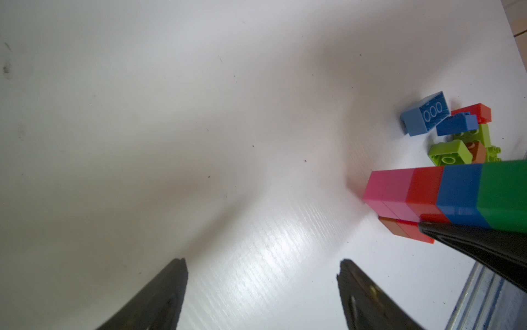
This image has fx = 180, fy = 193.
Query: How far does the pink brick seen at x=399, y=176 sit from the gripper fingertips?
Result: about 14.8 cm
